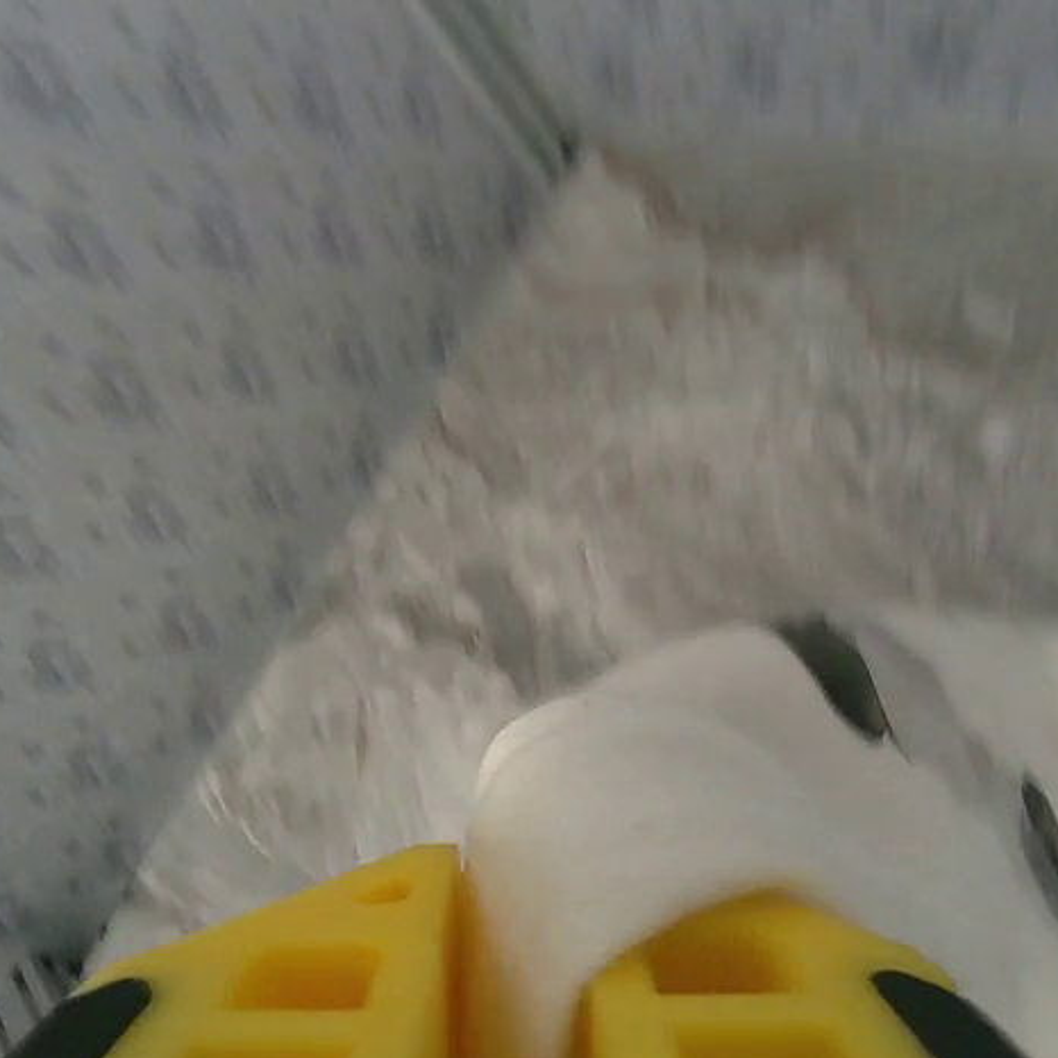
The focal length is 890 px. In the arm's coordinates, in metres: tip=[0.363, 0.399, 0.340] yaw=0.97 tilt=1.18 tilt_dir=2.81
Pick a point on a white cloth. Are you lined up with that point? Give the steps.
White cloth: at (605, 857)
Where the gripper would land if it went straight down: (510, 881)
Gap right in the image ≈ 0.017 m
Gap up in the image ≈ -0.004 m
Image right, in the arm's axes = (cos(yaw), sin(yaw)) = (cos(0.97), sin(0.97)) = (0.565, 0.825)
Image up, in the arm's axes = (-sin(yaw), cos(yaw)) = (-0.825, 0.565)
Move = gap right * image right + gap up * image up = 0.017 * (0.565, 0.825) + (-0.004) * (-0.825, 0.565) = (0.013, 0.012) m
Target = tip + move = (0.363, 0.399) + (0.013, 0.012) = (0.376, 0.411) m
Length of the move = sqrt(0.013^2 + 0.012^2) = 0.018 m
Lined up (within 0.02 m)? 0.018 < 0.02, so yes
